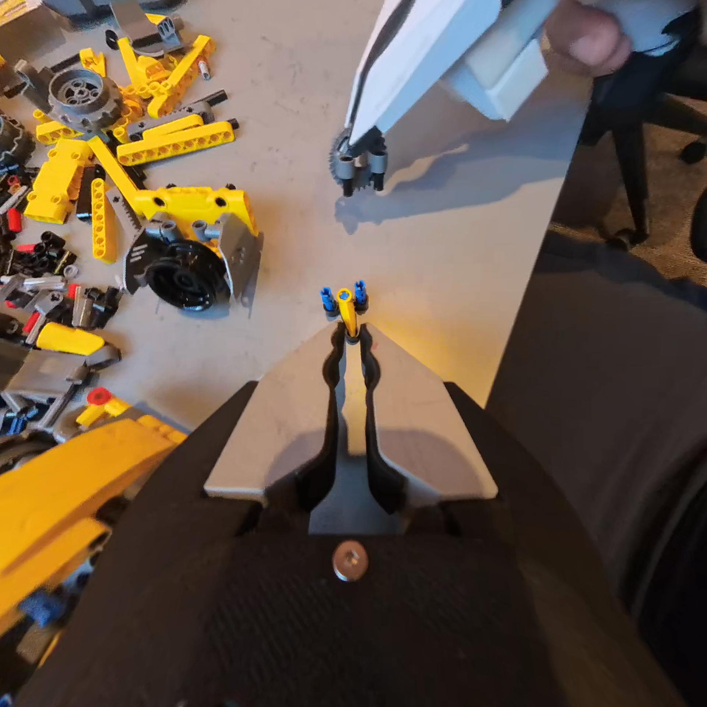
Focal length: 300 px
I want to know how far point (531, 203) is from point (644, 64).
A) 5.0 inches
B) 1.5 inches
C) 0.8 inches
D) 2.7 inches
D) 2.7 inches
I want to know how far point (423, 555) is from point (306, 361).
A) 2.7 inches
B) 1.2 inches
A) 2.7 inches
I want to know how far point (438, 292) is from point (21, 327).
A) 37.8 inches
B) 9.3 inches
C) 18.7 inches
B) 9.3 inches
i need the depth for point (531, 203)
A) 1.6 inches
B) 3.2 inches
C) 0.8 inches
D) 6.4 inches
D) 6.4 inches
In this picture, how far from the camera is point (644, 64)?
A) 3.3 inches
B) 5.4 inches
B) 5.4 inches
